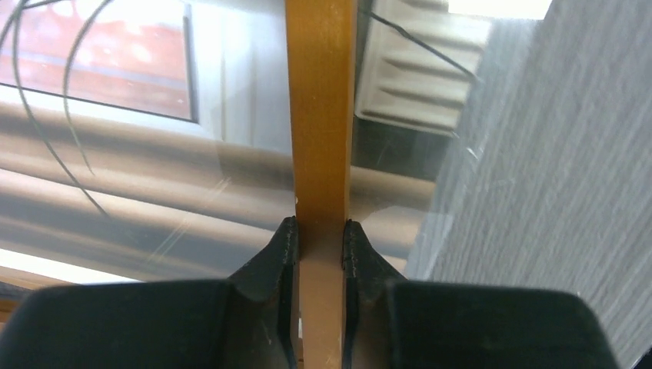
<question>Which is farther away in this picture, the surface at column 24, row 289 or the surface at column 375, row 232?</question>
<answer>the surface at column 24, row 289</answer>
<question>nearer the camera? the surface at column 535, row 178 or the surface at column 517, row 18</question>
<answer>the surface at column 517, row 18</answer>
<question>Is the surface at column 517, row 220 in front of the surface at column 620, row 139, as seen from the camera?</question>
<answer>no</answer>
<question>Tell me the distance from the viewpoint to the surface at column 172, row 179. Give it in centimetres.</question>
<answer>16.3 centimetres</answer>
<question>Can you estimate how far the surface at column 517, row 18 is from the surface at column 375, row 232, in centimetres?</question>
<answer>10.3 centimetres</answer>
